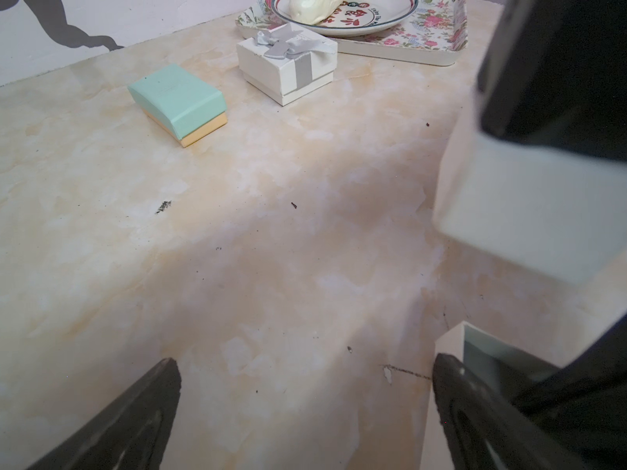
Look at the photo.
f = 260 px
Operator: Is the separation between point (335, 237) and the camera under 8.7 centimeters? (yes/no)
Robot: no
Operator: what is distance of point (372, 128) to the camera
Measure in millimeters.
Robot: 247
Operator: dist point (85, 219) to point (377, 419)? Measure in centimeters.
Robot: 22.3
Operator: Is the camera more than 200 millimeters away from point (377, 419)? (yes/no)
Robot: no
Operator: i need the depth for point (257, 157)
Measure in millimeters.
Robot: 223
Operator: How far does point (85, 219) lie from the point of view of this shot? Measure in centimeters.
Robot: 18.4
